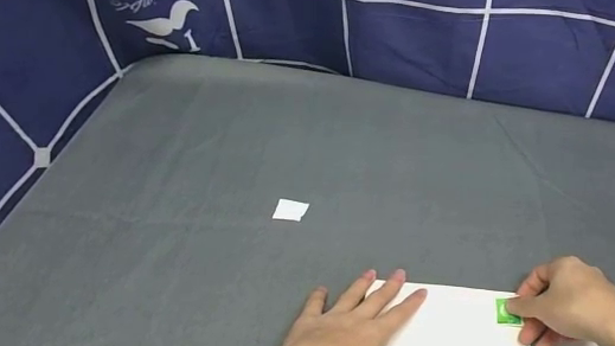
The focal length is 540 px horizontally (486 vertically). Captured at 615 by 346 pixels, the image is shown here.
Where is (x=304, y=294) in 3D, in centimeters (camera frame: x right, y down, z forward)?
(-0.1, 11.5, 47.7)

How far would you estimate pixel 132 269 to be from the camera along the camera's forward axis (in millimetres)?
507

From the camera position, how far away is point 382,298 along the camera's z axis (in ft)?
1.469

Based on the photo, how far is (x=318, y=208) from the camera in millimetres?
534

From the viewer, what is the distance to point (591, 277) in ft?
1.224

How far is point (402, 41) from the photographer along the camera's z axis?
59.3 centimetres

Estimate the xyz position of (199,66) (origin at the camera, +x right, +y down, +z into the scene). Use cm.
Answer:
(-12.3, -14.0, 68.7)

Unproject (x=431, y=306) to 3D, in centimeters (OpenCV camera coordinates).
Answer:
(10.5, 12.6, 45.4)

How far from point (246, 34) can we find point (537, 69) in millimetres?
362

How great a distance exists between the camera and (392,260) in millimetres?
489

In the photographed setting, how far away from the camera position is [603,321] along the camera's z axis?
0.330 metres

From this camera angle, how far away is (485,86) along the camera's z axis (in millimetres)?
621

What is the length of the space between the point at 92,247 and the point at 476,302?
33.8 cm

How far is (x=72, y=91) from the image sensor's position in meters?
0.627
